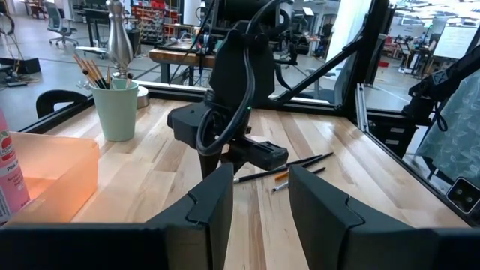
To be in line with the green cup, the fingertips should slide 23.7 centimetres left.
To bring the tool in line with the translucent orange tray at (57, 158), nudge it left.
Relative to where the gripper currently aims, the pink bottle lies 25.6 centimetres left and 8.8 centimetres down.
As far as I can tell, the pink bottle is 26.0 centimetres from the camera.
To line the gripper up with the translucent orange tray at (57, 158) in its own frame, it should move 27.4 centimetres left and 8.9 centimetres down.
